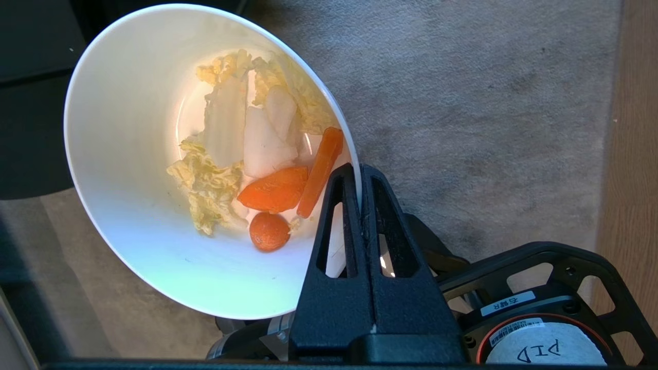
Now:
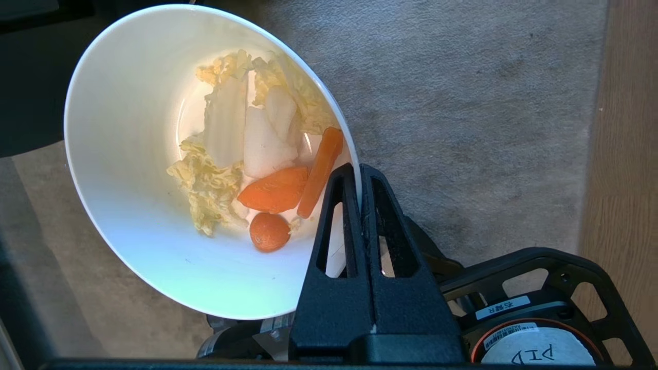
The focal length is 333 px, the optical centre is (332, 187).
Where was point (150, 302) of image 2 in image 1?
[169, 317]
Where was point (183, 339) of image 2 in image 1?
[201, 352]
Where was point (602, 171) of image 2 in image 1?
[618, 181]
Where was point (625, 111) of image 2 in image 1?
[640, 122]
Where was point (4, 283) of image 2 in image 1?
[27, 300]
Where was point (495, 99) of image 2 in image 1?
[507, 113]
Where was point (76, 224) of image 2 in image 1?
[95, 243]
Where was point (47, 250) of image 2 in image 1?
[67, 268]
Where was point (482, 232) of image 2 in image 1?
[497, 243]
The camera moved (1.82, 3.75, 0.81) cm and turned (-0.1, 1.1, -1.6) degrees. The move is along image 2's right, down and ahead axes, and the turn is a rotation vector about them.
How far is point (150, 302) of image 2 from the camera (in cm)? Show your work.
Match in image 1: (169, 317)
Lens distortion: small
With the camera's turn undone = (169, 317) rotated by (0.1, -1.1, 1.6) degrees = (158, 313)
Disparity in y = 313 − 302 = 11 px
Pixels from centre = 313 − 187 = 126 px
Depth = (focal length × move down − pixels from centre × move ahead) ÷ disparity = (333 × 3.75 − 126 × 0.81) ÷ 11 = (1248.75 − 102.06) ÷ 11 = 1146.69 ÷ 11 = 104.2 cm
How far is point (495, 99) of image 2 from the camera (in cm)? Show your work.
Match in image 1: (507, 113)
Lens distortion: small
With the camera's turn undone = (507, 113) rotated by (0.1, -1.1, 1.6) degrees = (501, 118)
Disparity in y = 118 − 99 = 19 px
Pixels from centre = 118 − 187 = -69 px
Depth = (focal length × move down − pixels from centre × move ahead) ÷ disparity = (333 × 3.75 − (-69) × 0.81) ÷ 19 = (1248.75 − (-55.89)) ÷ 19 = 1304.64 ÷ 19 = 68.7 cm
